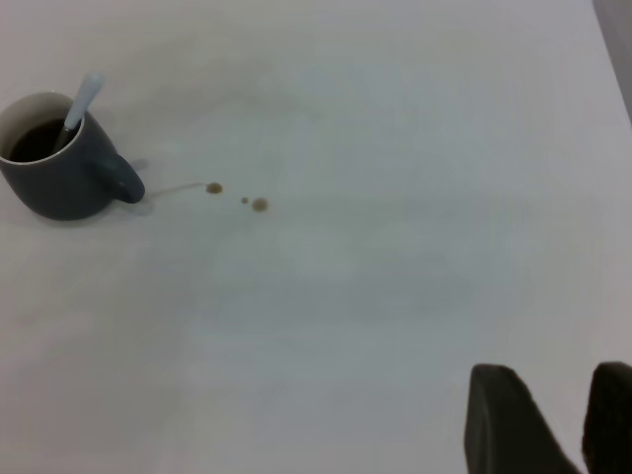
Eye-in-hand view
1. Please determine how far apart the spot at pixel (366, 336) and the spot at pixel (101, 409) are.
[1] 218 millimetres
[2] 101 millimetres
1
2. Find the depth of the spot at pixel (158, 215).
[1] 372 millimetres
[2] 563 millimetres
2
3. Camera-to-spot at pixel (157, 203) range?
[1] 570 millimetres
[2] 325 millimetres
1
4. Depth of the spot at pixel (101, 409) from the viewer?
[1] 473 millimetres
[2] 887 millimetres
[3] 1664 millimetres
1
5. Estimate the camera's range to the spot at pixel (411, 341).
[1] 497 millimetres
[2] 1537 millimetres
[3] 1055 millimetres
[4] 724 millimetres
1
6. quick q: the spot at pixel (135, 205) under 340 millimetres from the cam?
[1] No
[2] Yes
1
